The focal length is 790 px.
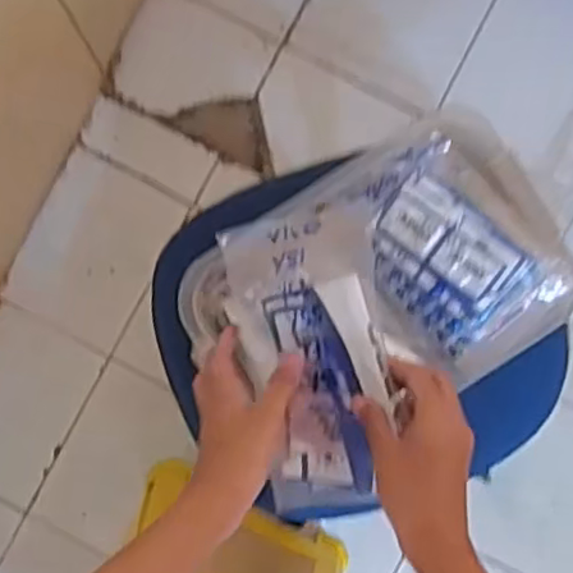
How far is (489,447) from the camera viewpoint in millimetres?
886

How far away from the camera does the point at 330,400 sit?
529 millimetres

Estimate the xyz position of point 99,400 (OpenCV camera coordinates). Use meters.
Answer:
(-0.315, 0.189, 1.304)

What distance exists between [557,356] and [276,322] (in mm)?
451

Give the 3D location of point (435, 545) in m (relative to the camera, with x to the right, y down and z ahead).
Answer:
(0.079, 0.138, 0.431)

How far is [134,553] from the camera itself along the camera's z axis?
389 mm

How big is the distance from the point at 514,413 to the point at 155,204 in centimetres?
69.5

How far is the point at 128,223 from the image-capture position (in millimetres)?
1305

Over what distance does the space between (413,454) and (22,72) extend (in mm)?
723

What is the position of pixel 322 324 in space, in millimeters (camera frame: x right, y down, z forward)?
(23, 24, 523)

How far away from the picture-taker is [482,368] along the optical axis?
705 mm

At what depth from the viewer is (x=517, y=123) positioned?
4.373 feet

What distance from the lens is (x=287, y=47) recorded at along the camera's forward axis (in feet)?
4.393

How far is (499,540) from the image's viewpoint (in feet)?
4.328

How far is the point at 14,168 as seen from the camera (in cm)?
105.1
